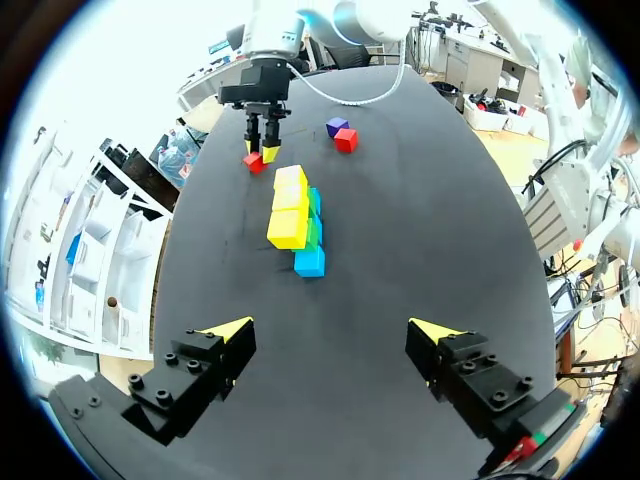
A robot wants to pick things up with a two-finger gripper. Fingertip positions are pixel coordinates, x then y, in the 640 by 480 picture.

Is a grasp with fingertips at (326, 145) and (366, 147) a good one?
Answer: Yes

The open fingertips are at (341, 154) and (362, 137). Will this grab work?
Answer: Yes

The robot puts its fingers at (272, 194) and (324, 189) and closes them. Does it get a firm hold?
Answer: Yes

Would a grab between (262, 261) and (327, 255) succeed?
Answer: No

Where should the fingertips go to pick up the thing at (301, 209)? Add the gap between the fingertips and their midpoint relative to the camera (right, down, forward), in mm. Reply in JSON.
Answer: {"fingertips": [[264, 230], [330, 204]], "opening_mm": 82, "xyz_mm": [-38, -31, 236]}

